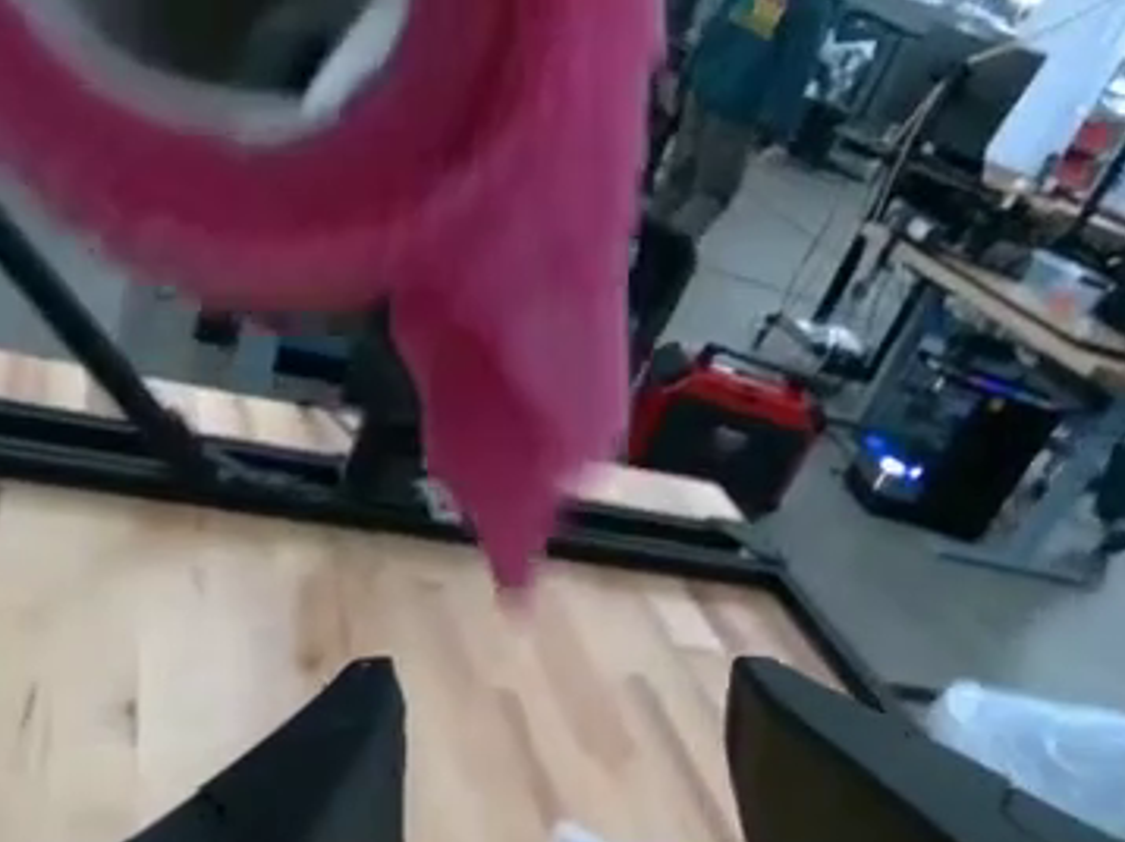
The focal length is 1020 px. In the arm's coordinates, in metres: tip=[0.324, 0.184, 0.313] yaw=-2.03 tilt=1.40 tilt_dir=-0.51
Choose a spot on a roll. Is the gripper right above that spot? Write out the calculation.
Roll: at (259, 142)
Spot straight below the gripper: below the image
Gap right in the image ~ -0.040 m
Gap up in the image ~ -0.019 m (measured parallel to the ground, though from here the point appears above the landing spot)
Image right, in the arm's axes = (cos(yaw), sin(yaw)) = (cos(-2.03), sin(-2.03)) = (-0.443, -0.896)
Image up, in the arm's axes = (-sin(yaw), cos(yaw)) = (0.896, -0.443)
Move = gap right * image right + gap up * image up = -0.040 * (-0.443, -0.896) + (-0.019) * (0.896, -0.443) = (0.001, 0.044) m
Target = tip + move = (0.324, 0.184) + (0.001, 0.044) = (0.325, 0.228) m
Distance to move = sqrt(0.001**2 + 0.044**2) = 0.044 m
Lined up (within 0.02 m)? 0.044 >= 0.02, so no
